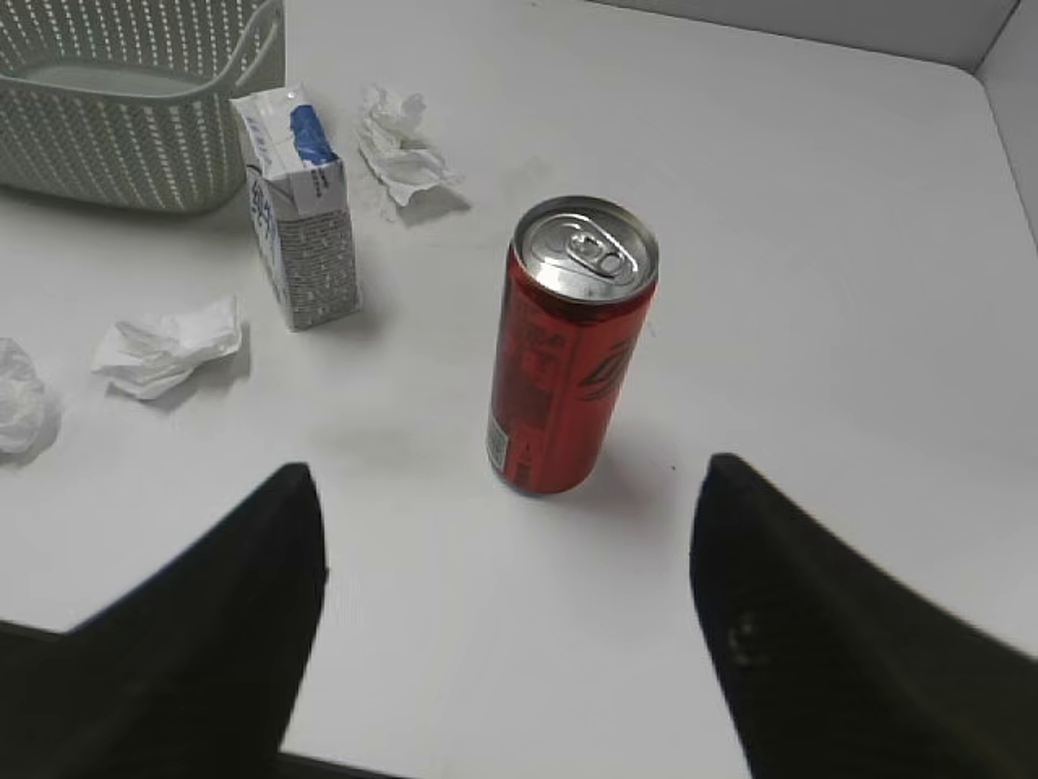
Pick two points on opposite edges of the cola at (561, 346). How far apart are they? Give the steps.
Physical size ≈ 5.2 cm
Edge pixels: (497, 338), (632, 355)
Size in pixels = sqrt((632 - 497)^2 + (355 - 338)^2) = 136 px
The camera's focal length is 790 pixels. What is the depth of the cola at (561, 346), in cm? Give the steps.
Depth = focal length * physical size / size in pixels = 790 * 5.2 / 136 = 30.2 cm
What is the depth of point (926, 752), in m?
0.06
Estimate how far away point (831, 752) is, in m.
0.08
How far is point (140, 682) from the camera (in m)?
0.07
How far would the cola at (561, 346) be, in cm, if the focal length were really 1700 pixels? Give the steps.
Depth = focal length * physical size / size in pixels = 1700 * 5.2 / 136 = 65.0 cm
